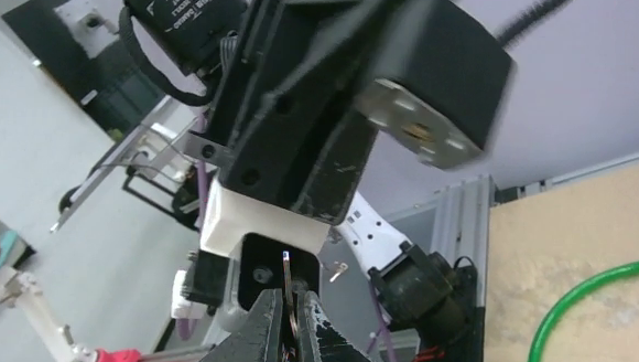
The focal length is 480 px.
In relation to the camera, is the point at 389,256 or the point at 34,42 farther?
the point at 34,42

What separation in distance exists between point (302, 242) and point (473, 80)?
126mm

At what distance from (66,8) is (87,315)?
6.313 ft

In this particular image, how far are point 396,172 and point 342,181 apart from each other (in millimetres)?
659

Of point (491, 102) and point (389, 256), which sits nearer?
point (491, 102)

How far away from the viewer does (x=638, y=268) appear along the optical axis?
52.3cm

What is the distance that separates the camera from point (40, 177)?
2559 millimetres

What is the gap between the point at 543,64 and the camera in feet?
2.179

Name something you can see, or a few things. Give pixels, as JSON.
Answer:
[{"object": "thin metal key", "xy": [285, 277]}]

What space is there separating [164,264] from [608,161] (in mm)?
2696

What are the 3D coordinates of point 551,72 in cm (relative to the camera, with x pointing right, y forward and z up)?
(31.1, 66.7, 14.5)

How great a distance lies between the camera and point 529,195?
0.721 meters

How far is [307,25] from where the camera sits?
0.628 ft

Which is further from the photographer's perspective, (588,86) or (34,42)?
(34,42)

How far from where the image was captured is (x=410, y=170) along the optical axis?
2.743 feet

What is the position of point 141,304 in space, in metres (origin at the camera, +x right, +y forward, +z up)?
(-1.052, 2.730, -0.725)

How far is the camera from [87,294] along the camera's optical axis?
8.243ft

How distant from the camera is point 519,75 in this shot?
0.681 meters
